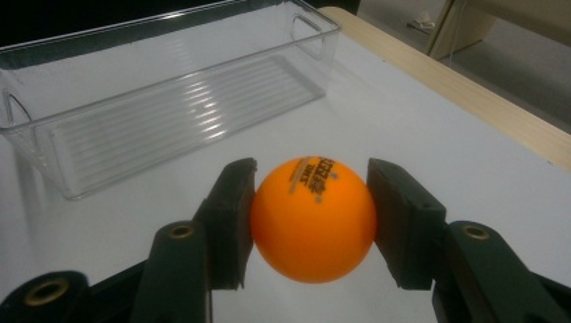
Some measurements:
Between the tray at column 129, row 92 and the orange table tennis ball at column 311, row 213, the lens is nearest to the orange table tennis ball.
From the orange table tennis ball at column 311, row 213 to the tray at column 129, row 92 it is 7 inches.
